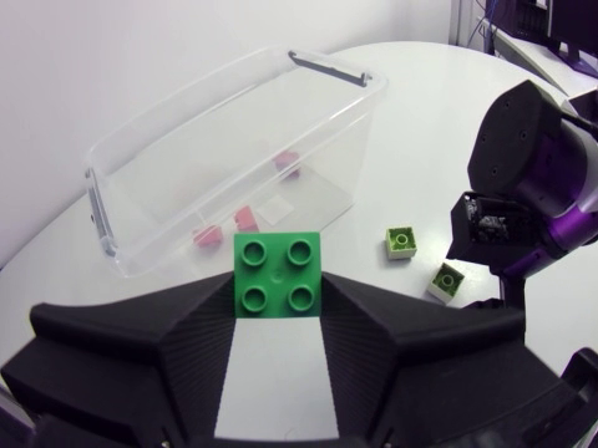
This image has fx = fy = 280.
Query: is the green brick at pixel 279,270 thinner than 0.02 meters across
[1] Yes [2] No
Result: [2]
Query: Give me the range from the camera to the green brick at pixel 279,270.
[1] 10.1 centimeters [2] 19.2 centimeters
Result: [1]
